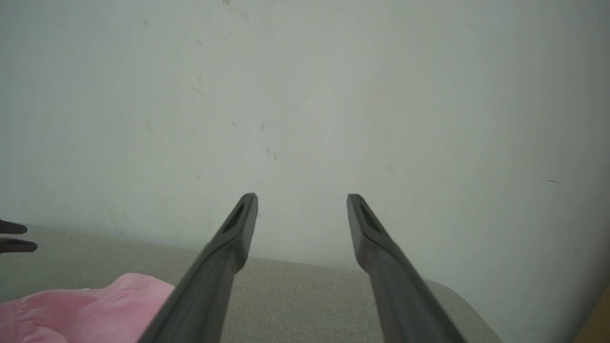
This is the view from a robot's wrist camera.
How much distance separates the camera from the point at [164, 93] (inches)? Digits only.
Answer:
19.8
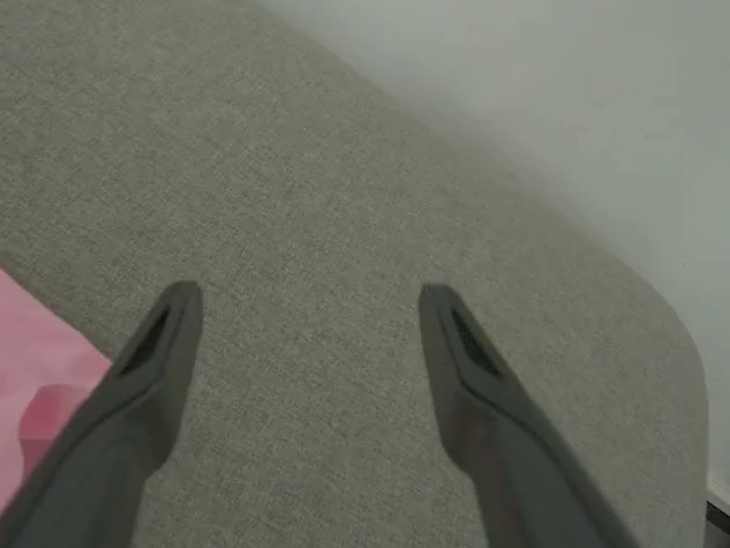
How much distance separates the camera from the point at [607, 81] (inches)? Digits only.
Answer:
16.3
